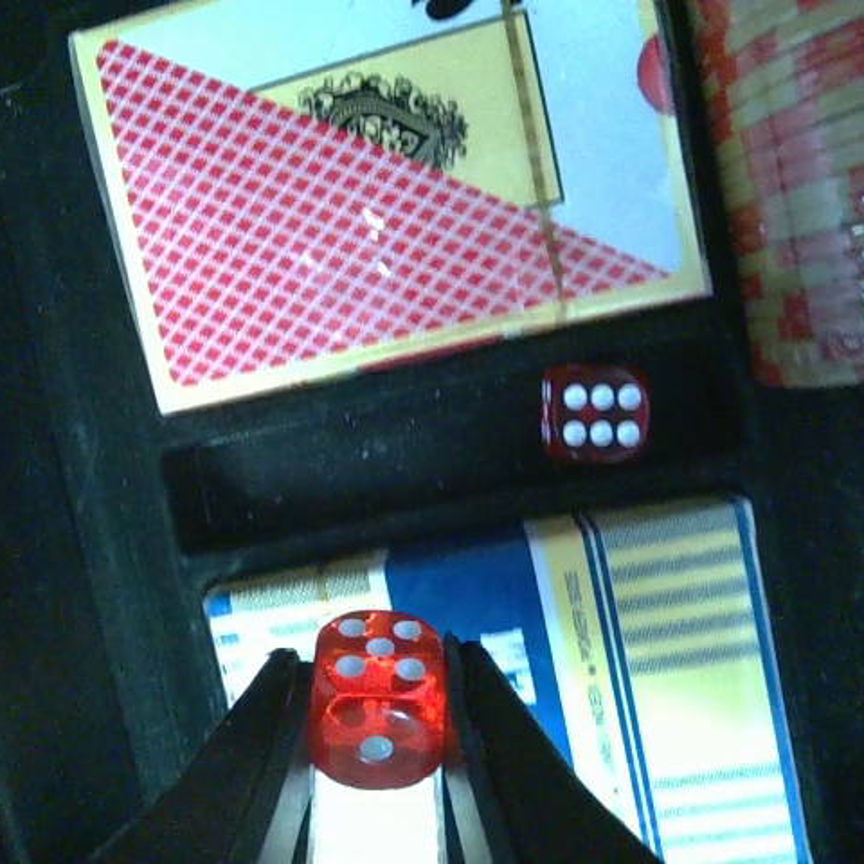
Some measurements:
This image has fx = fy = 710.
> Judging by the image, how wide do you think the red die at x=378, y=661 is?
Approx. 1.5 cm.
